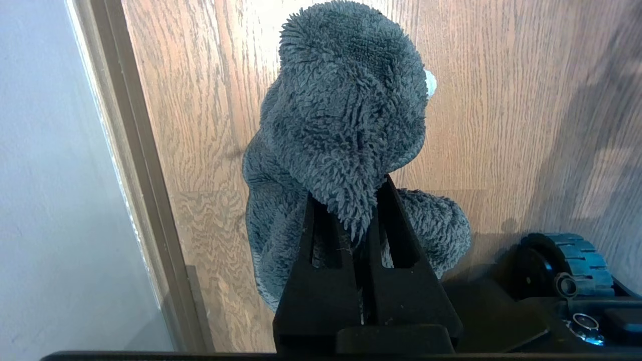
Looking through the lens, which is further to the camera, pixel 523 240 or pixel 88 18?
pixel 523 240

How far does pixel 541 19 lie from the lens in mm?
420

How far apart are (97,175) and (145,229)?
11.8 centimetres

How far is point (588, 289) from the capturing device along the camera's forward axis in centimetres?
41.6

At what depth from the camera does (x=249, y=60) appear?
449 mm

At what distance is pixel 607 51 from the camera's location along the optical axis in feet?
1.43

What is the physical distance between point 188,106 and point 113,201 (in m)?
0.17

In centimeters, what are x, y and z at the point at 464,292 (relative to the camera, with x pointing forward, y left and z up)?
(51.4, -22.1, -16.8)

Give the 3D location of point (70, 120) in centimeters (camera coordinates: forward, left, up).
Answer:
(36.9, 28.5, 7.3)

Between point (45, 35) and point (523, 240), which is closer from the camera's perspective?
point (45, 35)

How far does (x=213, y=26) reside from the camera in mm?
431

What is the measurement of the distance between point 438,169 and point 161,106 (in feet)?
1.40

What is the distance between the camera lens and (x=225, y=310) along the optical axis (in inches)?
26.13

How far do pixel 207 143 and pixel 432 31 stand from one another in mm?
356

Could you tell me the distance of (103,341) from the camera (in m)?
0.43

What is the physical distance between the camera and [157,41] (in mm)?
440

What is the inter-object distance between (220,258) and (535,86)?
57.4cm

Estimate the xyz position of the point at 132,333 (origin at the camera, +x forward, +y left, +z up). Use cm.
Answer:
(49.2, 28.8, -22.4)

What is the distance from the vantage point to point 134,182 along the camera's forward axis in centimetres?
46.4

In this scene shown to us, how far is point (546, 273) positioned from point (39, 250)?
24.56 inches

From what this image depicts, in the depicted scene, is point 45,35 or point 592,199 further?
point 592,199
